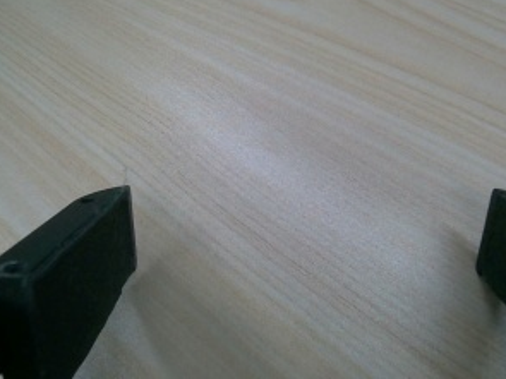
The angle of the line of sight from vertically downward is 26°.
